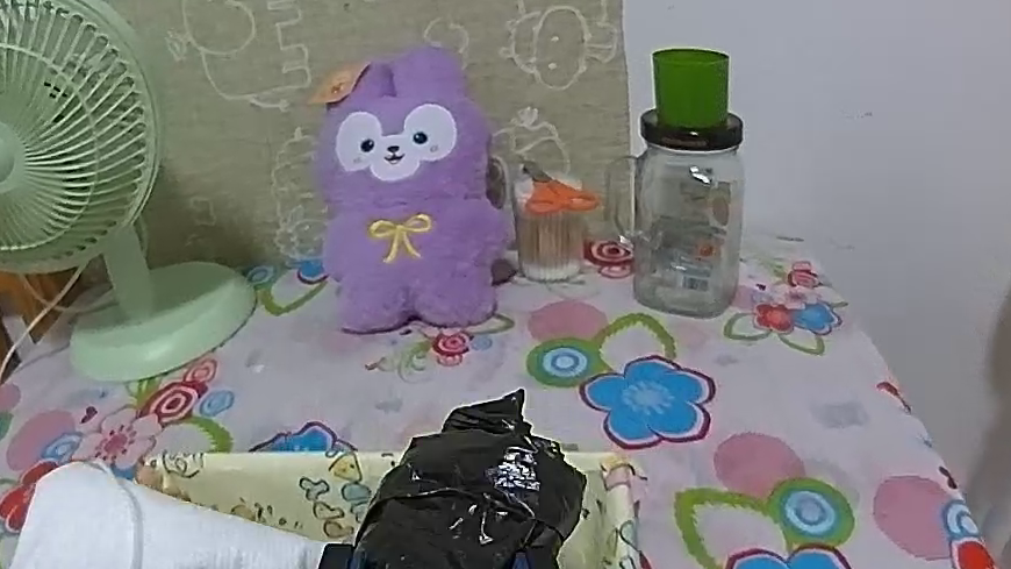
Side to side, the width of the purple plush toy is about 12.1 centimetres.
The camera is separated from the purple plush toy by 49.6 centimetres.
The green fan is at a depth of 36.2 centimetres.
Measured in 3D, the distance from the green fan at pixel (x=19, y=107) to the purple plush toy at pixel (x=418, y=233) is 28.6 centimetres.
